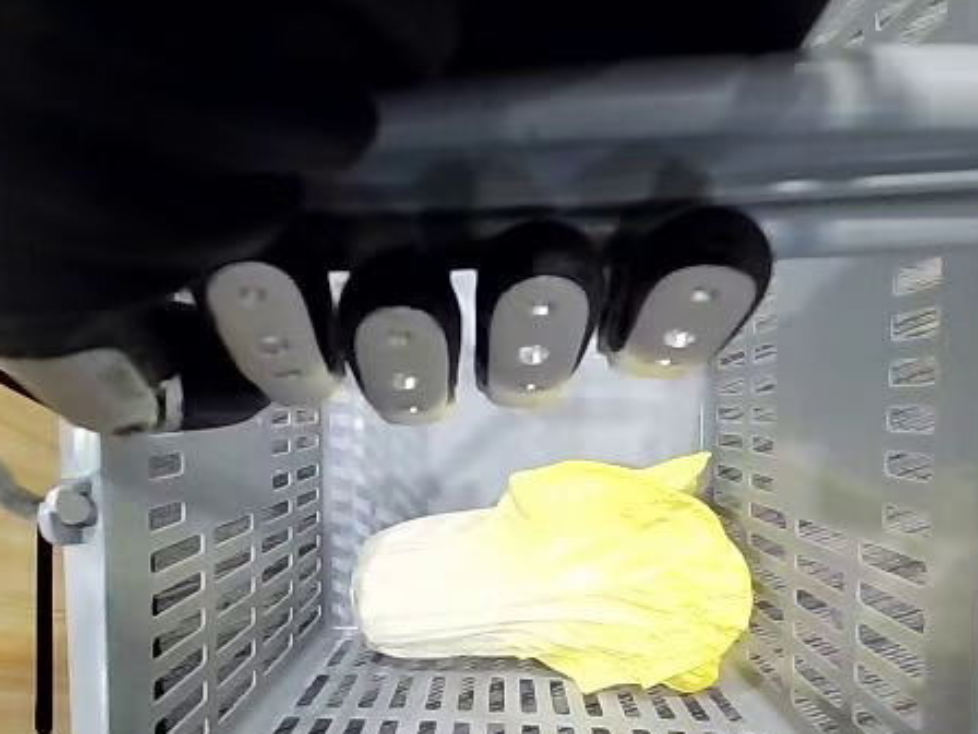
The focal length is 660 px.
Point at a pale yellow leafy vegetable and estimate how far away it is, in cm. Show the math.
Position in the image: (562, 579)
Endpoints: (545, 465), (558, 672)
Apparent span = sqrt((558 - 545)^2 + (672 - 465)^2) = 207 px
Physical span ≈ 10.0 cm
Distance from the camera = focal length * physical span / apparent span = 660 * 10.0 / 207 = 31.9 cm
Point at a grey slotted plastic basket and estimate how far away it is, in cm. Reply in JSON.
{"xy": [215, 610], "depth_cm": 26.5}
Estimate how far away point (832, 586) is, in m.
0.243
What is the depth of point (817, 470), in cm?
25.0
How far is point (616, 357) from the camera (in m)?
0.097
